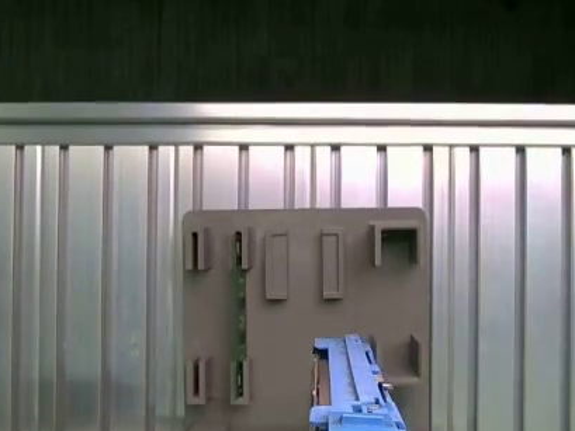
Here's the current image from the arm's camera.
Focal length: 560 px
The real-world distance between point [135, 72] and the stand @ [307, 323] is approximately 103.0 cm.
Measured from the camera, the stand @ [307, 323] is 46.4 cm away.
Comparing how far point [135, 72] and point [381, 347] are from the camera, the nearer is point [381, 347].
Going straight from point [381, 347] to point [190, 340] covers 16.1 cm.
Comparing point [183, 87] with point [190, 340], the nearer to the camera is point [190, 340].
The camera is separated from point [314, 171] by 48.0 cm.
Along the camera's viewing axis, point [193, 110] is 48.8 cm out.
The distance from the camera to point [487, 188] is 46.9 cm.
